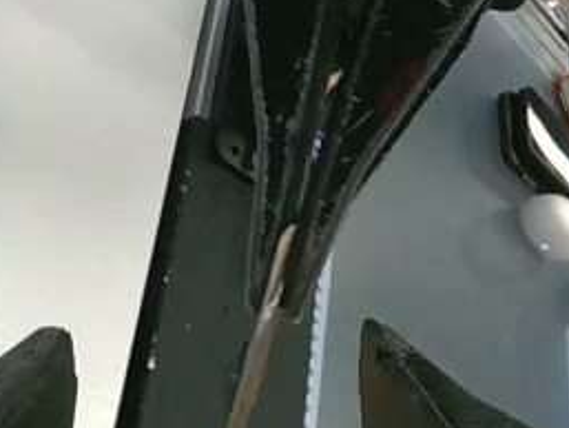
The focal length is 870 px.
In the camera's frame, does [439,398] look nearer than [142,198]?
Yes

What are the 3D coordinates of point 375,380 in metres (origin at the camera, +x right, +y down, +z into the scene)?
(0.013, 0.025, 0.131)

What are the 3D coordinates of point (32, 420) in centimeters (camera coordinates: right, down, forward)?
(-3.4, 2.7, 11.2)

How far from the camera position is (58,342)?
133 mm

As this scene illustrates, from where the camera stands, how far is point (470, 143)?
75.7cm

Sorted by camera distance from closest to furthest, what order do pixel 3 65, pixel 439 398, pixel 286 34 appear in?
pixel 439 398, pixel 286 34, pixel 3 65

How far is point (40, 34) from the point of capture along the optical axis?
42.2 centimetres

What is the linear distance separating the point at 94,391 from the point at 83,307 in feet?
0.129

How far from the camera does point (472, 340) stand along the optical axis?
26.52 inches

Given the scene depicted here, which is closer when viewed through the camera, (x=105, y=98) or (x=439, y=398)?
(x=439, y=398)

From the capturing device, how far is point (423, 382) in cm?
11.5

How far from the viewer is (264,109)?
0.153 meters

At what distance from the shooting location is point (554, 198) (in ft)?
2.560

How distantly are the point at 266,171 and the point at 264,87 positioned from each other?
1.7cm

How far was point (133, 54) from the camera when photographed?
471 mm

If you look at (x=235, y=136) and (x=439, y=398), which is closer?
(x=439, y=398)

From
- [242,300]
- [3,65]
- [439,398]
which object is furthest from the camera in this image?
[242,300]

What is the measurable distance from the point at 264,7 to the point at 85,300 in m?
0.283

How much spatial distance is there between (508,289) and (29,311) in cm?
47.5

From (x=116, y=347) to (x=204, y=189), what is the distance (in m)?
0.112

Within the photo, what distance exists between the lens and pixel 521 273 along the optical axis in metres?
0.771

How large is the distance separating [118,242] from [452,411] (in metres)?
0.338

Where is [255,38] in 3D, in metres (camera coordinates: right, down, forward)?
(-0.005, -0.029, 0.147)
